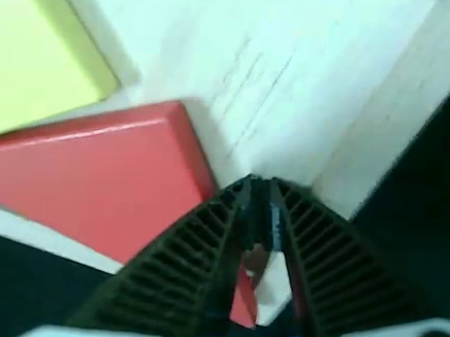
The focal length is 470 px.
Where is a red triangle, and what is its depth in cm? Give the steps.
Position in the image: (98, 188)
Edge pixels: (9, 208), (208, 168)
Apparent size = √((208 - 9)² + (208 - 168)²) = 203 px
Actual size ≈ 5.9 cm
Distance from the camera = focal length × actual size / apparent size = 470 × 5.9 / 203 = 13.7 cm
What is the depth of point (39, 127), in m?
0.12
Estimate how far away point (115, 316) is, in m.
0.08
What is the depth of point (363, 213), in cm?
13.3
